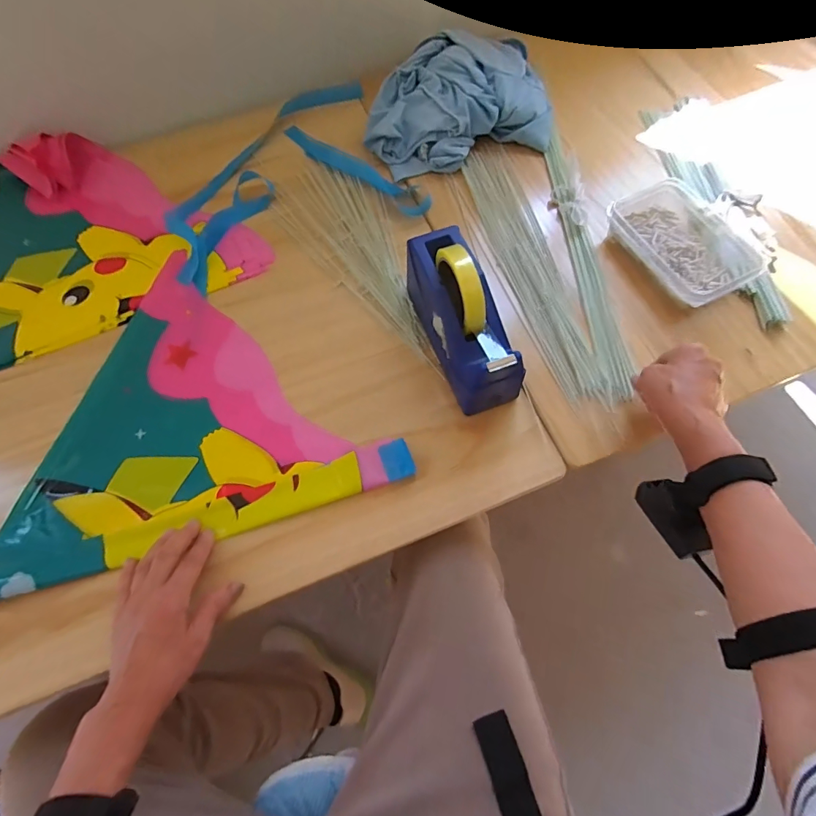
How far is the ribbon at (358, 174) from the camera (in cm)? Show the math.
Endpoints: (286, 129), (427, 211)
Real size ≈ 25.5 cm
Apparent size = √((427 - 286)² + (211 - 129)²) = 163 px
Focal length ≈ 430 px
Depth = focal length × real size / apparent size = 430 × 25.5 / 163 = 67.3 cm
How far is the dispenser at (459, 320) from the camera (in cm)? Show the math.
Endpoints: (422, 235), (501, 405)
Real size ≈ 21.6 cm
Apparent size = √((501 - 422)² + (405 - 235)²) = 187 px
Depth = focal length × real size / apparent size = 430 × 21.6 / 187 = 49.7 cm
